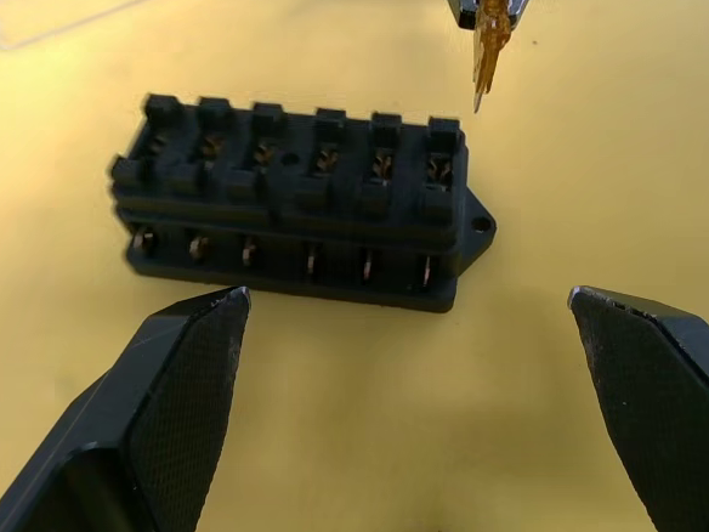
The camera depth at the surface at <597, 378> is 3.6in.
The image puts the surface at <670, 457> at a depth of 2.7in.
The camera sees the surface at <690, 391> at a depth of 2.5in.
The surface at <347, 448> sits 4.4in from the camera.
